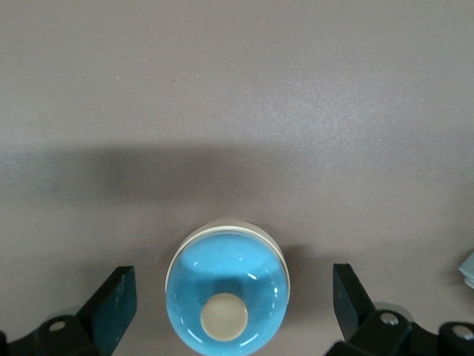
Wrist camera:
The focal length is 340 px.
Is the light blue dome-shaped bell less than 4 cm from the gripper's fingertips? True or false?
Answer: true
